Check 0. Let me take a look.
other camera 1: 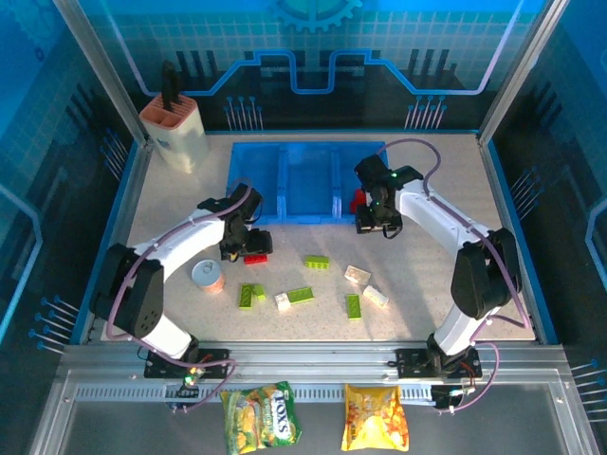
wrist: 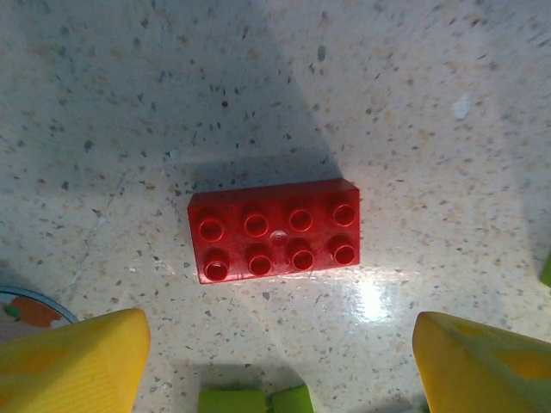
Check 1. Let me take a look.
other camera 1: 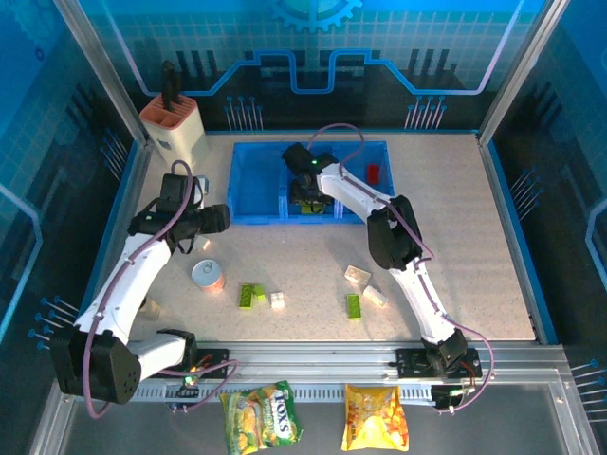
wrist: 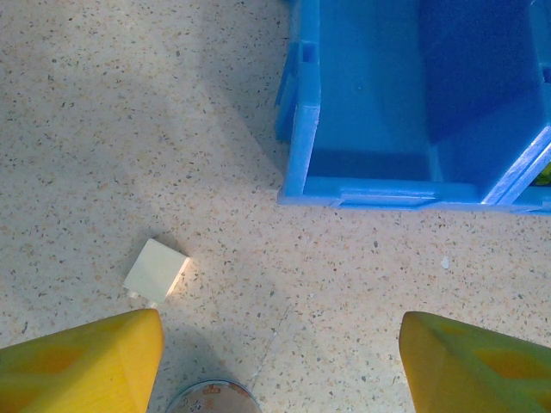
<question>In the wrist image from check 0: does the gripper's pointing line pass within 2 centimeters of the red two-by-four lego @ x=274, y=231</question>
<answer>Yep</answer>
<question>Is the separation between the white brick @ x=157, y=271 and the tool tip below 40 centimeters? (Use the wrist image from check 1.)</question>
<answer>Yep</answer>
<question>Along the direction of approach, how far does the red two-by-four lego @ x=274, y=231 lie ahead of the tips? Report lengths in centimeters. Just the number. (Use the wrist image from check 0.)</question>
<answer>3.9</answer>
